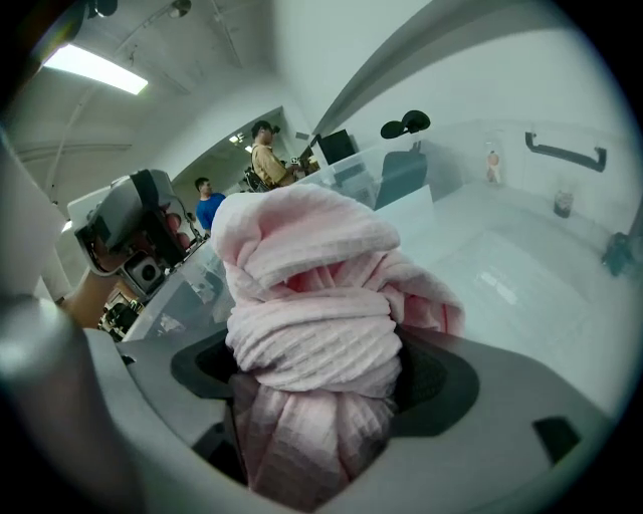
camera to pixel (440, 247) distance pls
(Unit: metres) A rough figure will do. 0.31 metres
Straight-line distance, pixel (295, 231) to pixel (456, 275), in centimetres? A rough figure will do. 38 centimetres
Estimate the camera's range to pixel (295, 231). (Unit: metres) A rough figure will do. 0.07 metres
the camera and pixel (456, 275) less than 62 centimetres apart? yes
